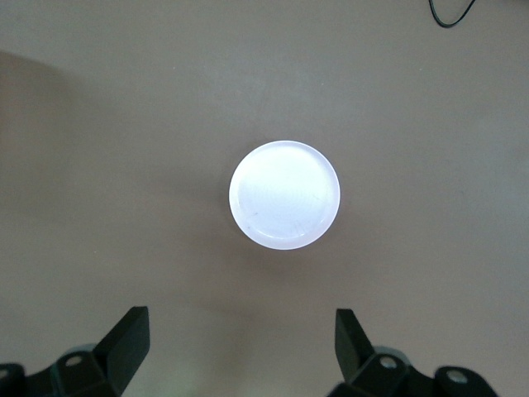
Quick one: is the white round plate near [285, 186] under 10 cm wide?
no
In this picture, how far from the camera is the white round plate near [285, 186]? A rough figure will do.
21 in
